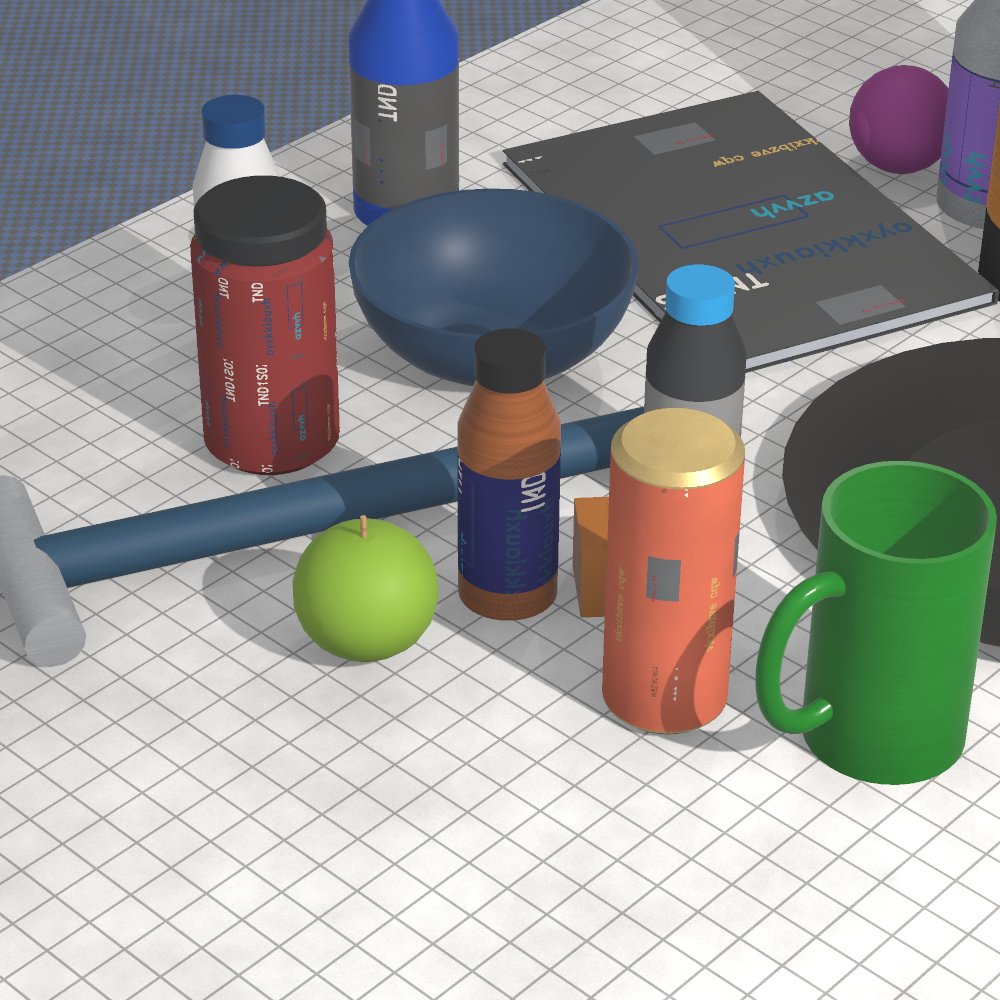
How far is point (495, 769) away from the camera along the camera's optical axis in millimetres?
1110

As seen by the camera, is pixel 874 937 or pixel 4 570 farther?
pixel 4 570

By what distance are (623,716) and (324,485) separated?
191 millimetres

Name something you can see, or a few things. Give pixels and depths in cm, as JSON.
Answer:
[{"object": "jar", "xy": [265, 324], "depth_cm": 122.0}, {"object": "ball", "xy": [900, 119], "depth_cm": 147.4}]

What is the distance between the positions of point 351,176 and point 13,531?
39.1 centimetres

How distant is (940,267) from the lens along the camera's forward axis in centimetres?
141.5

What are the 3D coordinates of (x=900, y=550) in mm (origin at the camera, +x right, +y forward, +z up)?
(165, 1114, -21)

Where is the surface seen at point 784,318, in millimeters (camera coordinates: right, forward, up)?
(145, 1374, 92)

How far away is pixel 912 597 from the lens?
3.433 feet

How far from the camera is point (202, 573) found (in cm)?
121.5

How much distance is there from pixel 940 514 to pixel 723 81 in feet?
1.864

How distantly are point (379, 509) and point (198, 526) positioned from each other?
0.277 feet

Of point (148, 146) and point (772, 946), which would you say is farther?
point (148, 146)

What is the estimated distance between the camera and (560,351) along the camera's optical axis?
4.242 feet

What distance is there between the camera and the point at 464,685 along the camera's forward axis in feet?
3.782

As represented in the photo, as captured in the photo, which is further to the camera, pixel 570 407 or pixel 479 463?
pixel 570 407

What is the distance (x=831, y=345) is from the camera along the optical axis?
1369 millimetres

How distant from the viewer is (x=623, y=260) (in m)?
1.353
